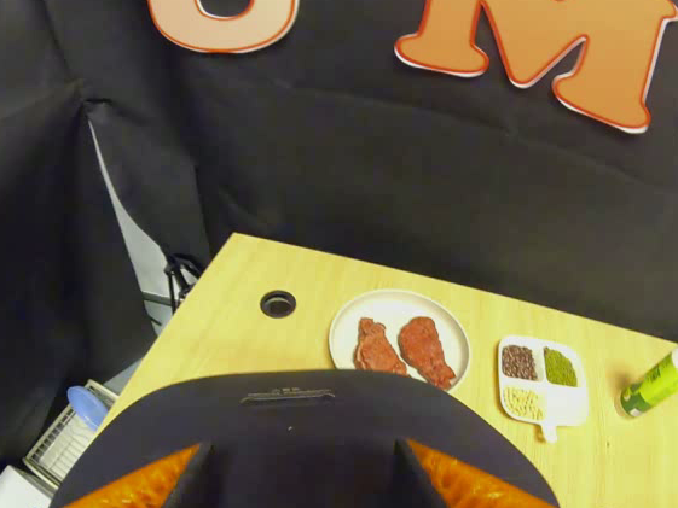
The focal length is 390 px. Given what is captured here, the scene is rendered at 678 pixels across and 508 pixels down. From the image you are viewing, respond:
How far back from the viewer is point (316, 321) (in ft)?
1.868

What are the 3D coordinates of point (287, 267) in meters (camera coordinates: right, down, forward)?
(-0.089, 0.025, 0.657)

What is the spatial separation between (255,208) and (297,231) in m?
0.105

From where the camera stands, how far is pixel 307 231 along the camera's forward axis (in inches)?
28.90

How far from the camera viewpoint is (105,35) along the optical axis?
55.2 cm

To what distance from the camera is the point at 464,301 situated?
2.022 ft

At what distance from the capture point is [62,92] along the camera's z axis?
58.4 centimetres

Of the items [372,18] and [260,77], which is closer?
[372,18]

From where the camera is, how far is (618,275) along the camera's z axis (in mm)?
508

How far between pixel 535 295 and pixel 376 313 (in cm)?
29.5

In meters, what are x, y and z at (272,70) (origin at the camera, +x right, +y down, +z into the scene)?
(-0.093, -0.327, 0.532)

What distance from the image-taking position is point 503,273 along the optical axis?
61.3 cm

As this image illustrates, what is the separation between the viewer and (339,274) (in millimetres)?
650

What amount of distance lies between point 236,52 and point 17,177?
0.491 m

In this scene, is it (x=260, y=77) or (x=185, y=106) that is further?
(x=185, y=106)

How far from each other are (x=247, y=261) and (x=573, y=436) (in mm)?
623

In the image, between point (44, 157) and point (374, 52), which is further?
point (44, 157)

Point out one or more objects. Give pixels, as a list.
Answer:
- rice cooker (296, 425)
